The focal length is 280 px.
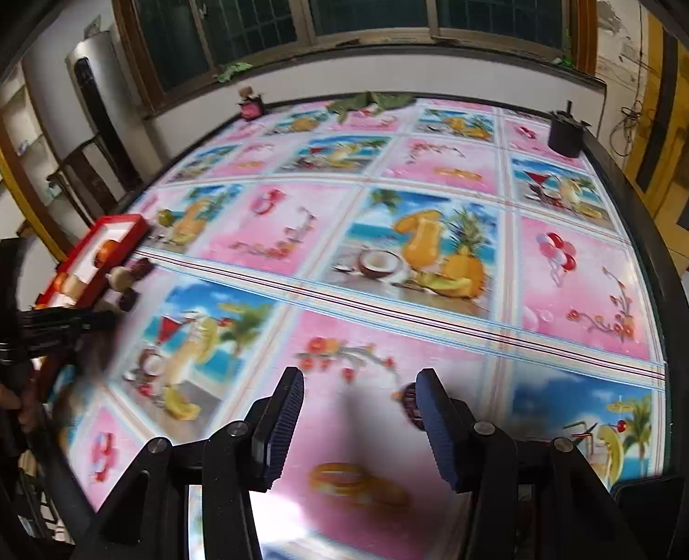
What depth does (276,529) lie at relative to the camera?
0.340ft

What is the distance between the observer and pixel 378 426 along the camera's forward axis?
0.452 ft

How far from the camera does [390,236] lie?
23.1cm

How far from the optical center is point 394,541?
3.66 inches

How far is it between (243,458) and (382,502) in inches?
3.59

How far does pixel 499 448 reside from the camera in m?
0.057

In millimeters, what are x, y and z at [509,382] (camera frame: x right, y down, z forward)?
(96, 58, 136)

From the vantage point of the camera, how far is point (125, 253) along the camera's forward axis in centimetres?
29.7

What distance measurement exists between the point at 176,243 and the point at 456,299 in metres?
0.305

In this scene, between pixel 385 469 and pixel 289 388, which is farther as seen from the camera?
pixel 385 469

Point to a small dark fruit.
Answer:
(408, 402)

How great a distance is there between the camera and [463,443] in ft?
0.204

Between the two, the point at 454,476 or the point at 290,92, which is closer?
the point at 454,476

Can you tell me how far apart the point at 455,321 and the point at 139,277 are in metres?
0.323

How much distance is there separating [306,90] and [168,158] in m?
1.319

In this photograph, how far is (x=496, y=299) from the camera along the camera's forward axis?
17.5 centimetres

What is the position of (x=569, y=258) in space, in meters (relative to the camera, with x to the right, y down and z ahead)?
(0.190, -0.023, 0.184)

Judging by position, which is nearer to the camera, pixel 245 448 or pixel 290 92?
pixel 245 448
